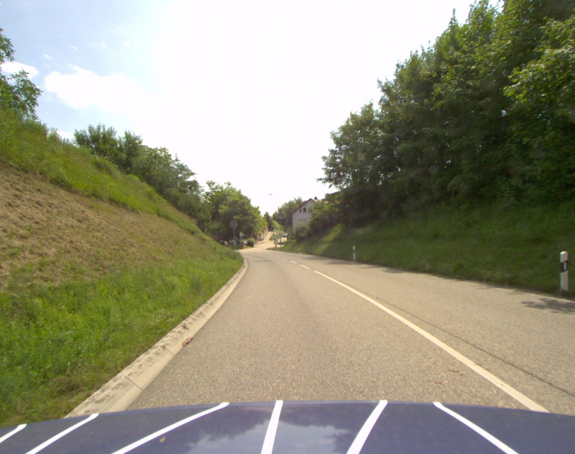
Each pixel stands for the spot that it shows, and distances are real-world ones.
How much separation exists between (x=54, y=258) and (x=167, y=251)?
6700 millimetres

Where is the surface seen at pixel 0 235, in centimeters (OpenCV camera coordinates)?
(-514, 16, 536)

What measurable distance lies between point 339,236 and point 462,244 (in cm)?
1807

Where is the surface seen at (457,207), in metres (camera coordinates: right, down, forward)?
(9.50, -1.02, 17.63)

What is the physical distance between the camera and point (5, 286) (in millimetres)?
4291

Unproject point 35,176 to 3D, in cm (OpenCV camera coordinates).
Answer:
(-729, -144, 880)

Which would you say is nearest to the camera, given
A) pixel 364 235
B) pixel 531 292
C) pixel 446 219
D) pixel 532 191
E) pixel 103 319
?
pixel 103 319

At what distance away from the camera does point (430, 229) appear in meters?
17.1

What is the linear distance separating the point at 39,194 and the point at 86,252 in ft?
8.37

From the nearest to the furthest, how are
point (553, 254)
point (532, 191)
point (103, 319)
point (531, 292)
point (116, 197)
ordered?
point (103, 319) < point (531, 292) < point (553, 254) < point (532, 191) < point (116, 197)

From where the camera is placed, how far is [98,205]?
453 inches

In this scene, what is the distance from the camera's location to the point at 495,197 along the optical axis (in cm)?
1528

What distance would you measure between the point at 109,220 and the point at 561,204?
16276 millimetres

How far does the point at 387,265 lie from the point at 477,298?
961 centimetres

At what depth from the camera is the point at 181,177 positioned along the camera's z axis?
4465 centimetres

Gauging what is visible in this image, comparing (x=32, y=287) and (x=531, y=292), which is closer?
(x=32, y=287)

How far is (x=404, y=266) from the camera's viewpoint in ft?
53.2

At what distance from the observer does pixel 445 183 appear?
18.4 metres

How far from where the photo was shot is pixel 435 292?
914 cm

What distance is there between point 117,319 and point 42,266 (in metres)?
1.73

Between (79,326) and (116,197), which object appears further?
(116,197)

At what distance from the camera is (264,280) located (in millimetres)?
13036

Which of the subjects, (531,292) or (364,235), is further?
(364,235)
